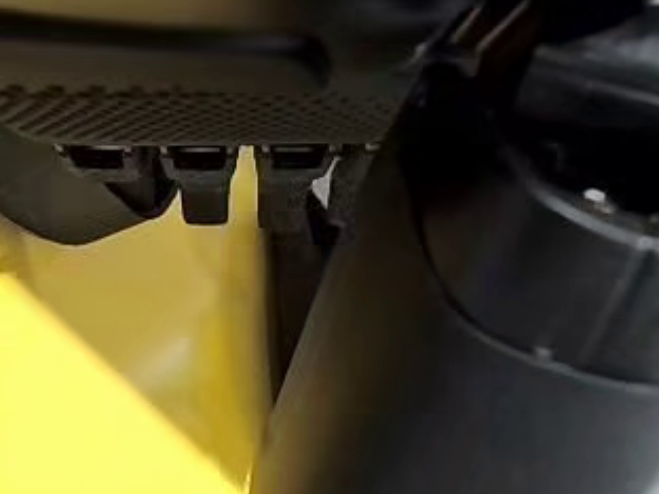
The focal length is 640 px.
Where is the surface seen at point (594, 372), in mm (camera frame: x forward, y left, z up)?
(66, -26, -12)

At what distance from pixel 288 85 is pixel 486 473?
4.8cm

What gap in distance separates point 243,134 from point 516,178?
3.7cm

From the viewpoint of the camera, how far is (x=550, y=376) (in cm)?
6.7

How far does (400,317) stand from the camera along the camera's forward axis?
6.8cm

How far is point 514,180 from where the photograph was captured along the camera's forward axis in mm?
60

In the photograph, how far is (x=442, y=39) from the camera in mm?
62

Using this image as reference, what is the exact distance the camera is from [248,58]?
0.063 meters

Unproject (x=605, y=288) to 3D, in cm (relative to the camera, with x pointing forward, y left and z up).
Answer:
(6.1, -2.5, -0.4)

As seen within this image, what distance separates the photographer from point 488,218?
6.2 cm

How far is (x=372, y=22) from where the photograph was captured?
6.0cm

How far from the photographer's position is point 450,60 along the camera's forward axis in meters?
0.064

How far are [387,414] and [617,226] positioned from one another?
1.23 inches

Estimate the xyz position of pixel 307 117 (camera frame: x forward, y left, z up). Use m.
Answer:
(0.076, 0.003, 0.015)

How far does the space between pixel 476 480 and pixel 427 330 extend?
2.0 centimetres

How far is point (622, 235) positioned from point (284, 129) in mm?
41

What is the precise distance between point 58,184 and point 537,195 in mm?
118

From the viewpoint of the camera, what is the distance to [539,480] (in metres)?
0.073
